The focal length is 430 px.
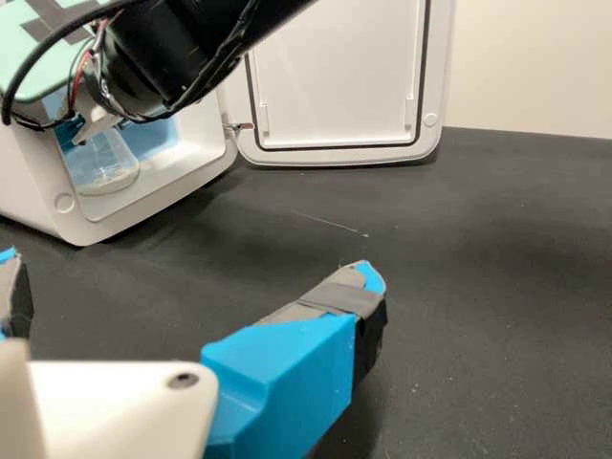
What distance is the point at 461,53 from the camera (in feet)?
2.052

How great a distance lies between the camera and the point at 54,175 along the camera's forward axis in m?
0.371

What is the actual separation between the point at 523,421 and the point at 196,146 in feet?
1.540

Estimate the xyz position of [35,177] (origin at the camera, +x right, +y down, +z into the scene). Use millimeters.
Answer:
(-222, -44, 359)

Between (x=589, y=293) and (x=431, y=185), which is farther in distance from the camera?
(x=431, y=185)

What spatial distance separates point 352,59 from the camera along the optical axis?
0.493 m

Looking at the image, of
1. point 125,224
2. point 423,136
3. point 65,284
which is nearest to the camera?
point 65,284

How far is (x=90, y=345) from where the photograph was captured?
299mm

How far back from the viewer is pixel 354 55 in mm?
491

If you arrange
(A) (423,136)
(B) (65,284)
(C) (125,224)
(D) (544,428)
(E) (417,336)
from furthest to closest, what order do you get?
1. (A) (423,136)
2. (C) (125,224)
3. (B) (65,284)
4. (E) (417,336)
5. (D) (544,428)

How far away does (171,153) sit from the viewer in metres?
0.559

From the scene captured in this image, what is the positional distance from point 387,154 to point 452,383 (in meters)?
0.332

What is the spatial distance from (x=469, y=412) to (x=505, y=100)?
516 millimetres

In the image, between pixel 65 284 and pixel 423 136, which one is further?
pixel 423 136

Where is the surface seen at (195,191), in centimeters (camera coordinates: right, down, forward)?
(-12.9, -4.7, 50.8)

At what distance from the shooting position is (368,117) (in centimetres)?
52.1

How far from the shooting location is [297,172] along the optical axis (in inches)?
21.22

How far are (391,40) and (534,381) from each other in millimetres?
378

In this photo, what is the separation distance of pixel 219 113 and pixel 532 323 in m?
0.408

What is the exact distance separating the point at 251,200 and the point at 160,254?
0.411 ft

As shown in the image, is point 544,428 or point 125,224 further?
point 125,224

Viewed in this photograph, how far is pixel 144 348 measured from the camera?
0.294 meters

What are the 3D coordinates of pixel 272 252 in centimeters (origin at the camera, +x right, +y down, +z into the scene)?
(-2.9, 2.0, 38.4)
